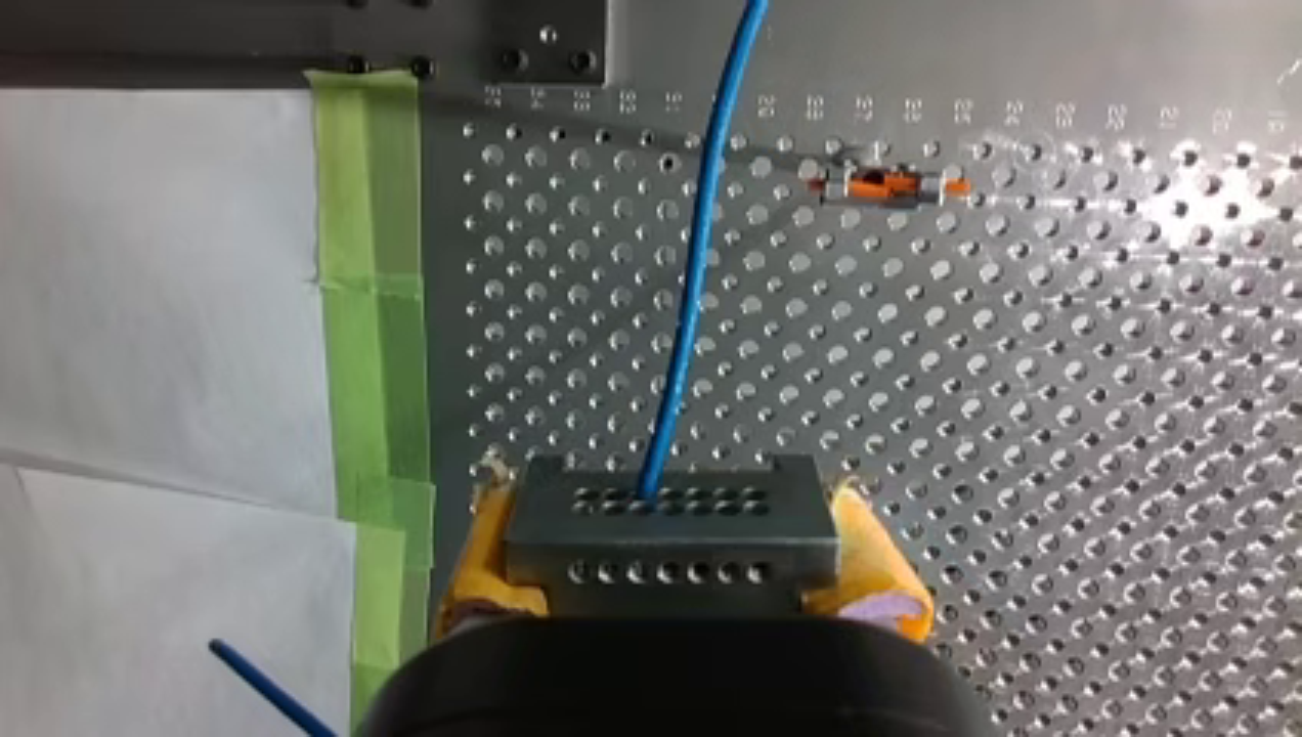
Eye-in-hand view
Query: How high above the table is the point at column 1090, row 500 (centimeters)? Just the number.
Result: 0.0
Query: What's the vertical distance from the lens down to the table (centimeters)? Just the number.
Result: 41.3
